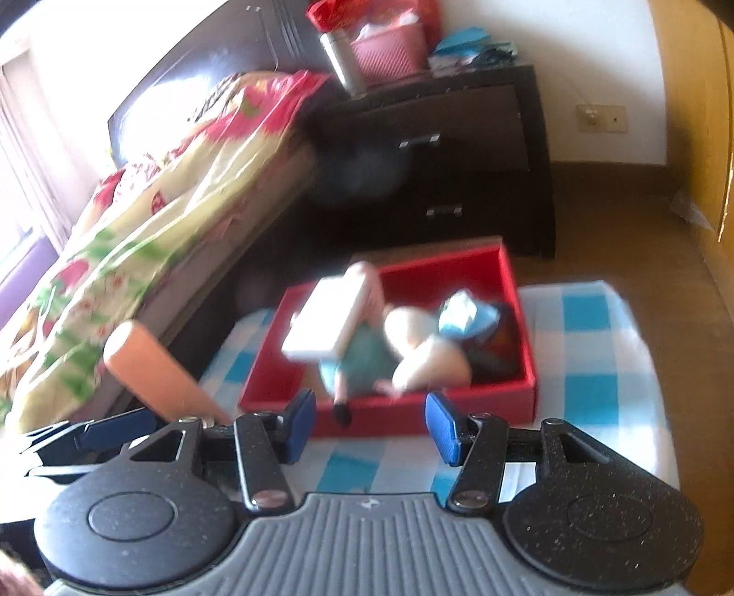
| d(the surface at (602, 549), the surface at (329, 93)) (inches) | 36.7 |
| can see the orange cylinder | yes |
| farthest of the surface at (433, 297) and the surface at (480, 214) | surface at (480, 214) |
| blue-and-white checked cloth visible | yes |
